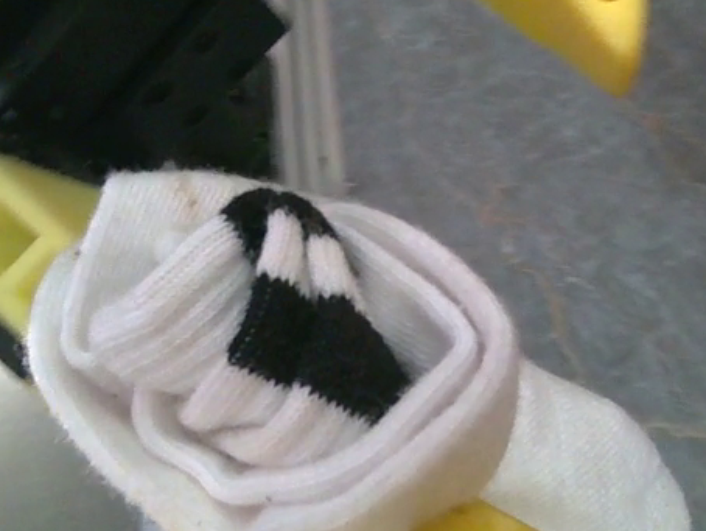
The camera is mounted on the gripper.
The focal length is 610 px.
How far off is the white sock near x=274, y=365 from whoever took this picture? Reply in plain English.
Maybe 6.6 centimeters.
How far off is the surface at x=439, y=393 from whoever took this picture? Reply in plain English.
Maybe 6.4 centimeters.
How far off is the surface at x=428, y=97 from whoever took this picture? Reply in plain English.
Maybe 41.1 centimeters.
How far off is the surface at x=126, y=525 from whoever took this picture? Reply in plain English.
Maybe 39.4 centimeters.
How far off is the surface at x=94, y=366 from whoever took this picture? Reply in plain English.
Maybe 7.2 centimeters.
